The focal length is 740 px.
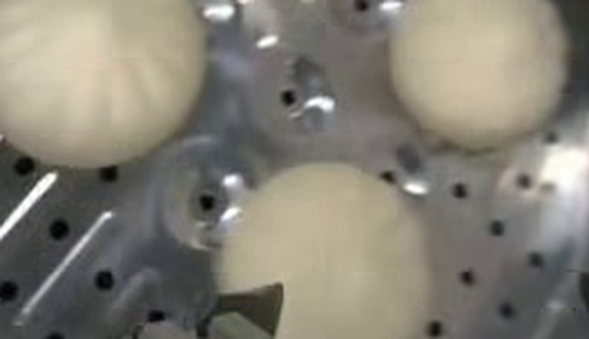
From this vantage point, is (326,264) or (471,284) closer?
(326,264)

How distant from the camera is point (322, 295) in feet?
0.837

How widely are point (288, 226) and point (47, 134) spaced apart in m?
0.082

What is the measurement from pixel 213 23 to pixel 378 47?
0.068 metres

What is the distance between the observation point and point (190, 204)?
28.2 centimetres

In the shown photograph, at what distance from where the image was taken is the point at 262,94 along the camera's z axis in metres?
0.292

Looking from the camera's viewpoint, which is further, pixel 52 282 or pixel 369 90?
pixel 369 90

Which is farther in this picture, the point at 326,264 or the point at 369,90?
the point at 369,90

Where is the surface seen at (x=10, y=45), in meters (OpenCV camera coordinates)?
(-0.087, -0.039, 0.241)

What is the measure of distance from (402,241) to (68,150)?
0.375ft

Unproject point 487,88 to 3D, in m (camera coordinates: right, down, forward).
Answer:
(0.076, -0.032, 0.280)

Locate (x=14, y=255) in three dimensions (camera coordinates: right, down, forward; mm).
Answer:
(-93, 28, 267)

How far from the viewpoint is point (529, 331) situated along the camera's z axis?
0.303 meters

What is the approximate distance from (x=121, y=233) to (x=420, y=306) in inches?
4.35

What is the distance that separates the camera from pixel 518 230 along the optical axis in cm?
31.0

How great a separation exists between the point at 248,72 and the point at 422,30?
0.232 ft

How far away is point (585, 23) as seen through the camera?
30.3 centimetres

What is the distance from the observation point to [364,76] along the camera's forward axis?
30.1 cm

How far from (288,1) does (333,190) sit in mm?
94

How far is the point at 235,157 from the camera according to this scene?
28.8cm

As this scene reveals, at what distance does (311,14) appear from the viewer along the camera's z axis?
0.984 feet
